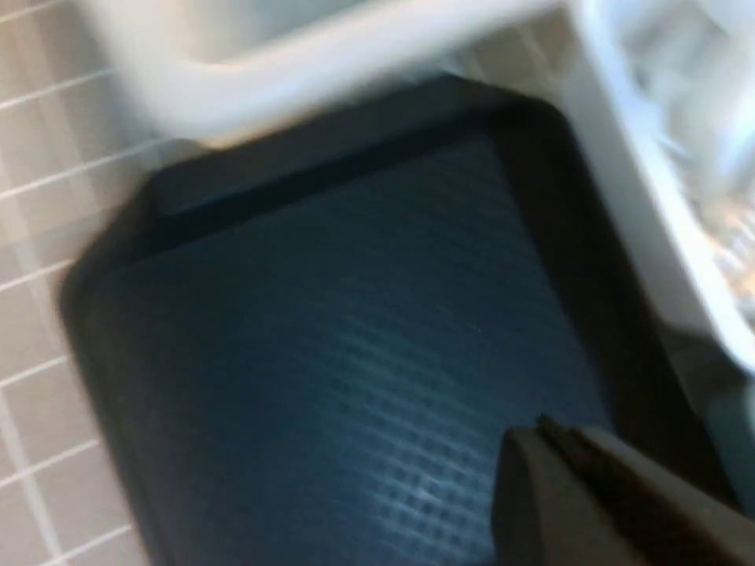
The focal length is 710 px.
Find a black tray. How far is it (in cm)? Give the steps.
Pixel: (351, 295)
Edge pixels: (111, 447), (622, 256)
Apparent size = sqrt((622 - 111)^2 + (447 - 256)^2) = 546 px
Real size: about 30.3 cm
Depth = focal length * real size / apparent size = 710 * 30.3 / 546 = 39.4 cm
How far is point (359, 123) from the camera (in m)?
0.385
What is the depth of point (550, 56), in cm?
42.9
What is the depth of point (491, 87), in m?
0.409
